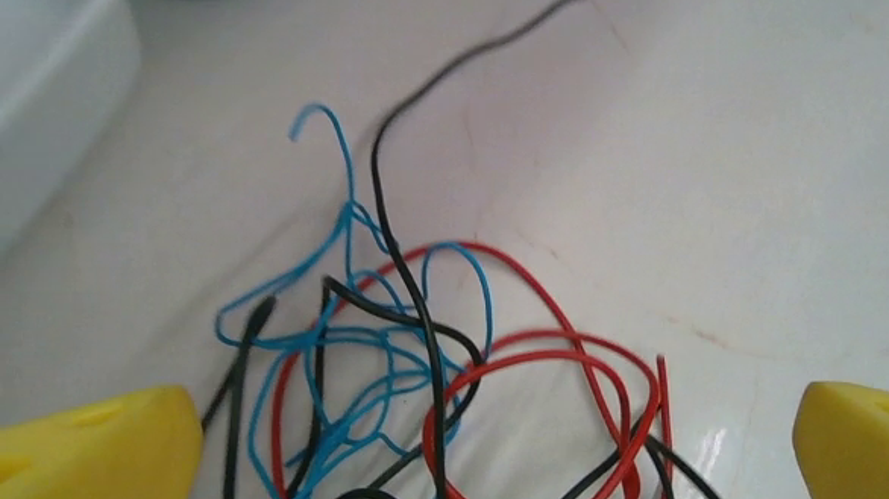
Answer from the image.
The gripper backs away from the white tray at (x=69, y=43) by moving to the right.
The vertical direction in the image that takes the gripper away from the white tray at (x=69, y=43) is down.
